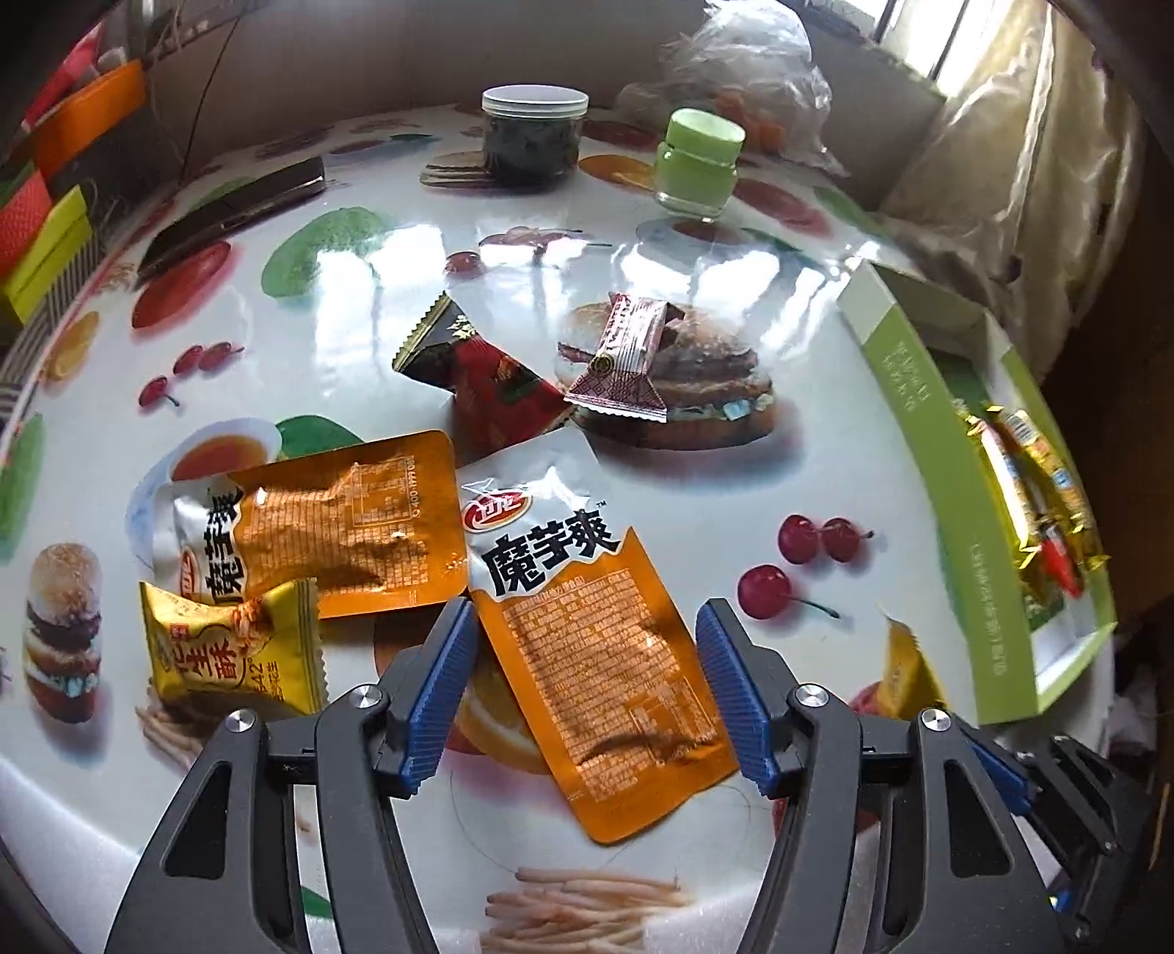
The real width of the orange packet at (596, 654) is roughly 0.052m.
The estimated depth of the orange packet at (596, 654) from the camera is 0.121m.
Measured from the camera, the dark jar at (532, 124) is 0.213m away.
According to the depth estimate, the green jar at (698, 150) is 0.209m from the camera.
